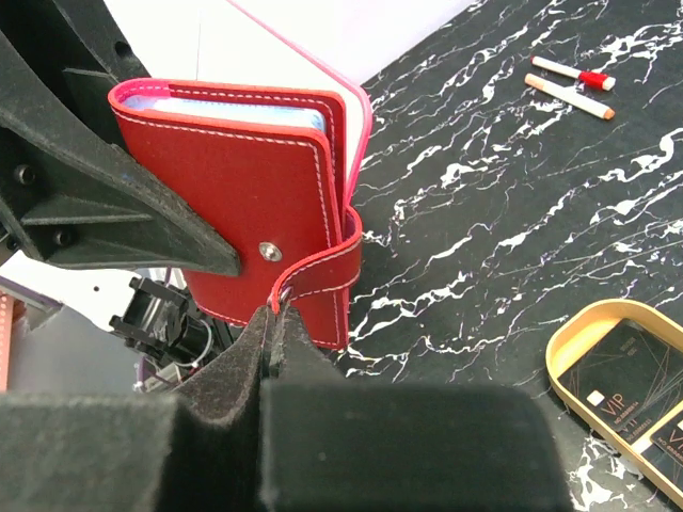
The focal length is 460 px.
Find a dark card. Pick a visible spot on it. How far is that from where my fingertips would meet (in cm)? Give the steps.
Where the fingertips would meet: at (276, 315), depth ≈ 14.9 cm
Dark card: at (631, 367), depth ≈ 38.4 cm
Forward = object depth - fingertip depth = 38.4 - 14.9 = 23.5 cm
Right of the fingertips ≈ 28.5 cm
Down from the fingertips ≈ 7.2 cm
Distance = √(forward² + right² + down²) = √(23.5² + 28.5² + 7.2²) = 37.6 cm
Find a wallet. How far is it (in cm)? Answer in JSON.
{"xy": [254, 173], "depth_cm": 13.8}
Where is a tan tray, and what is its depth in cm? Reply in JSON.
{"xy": [581, 333], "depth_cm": 41.7}
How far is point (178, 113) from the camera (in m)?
0.143
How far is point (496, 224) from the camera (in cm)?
52.4
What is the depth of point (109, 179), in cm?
14.7
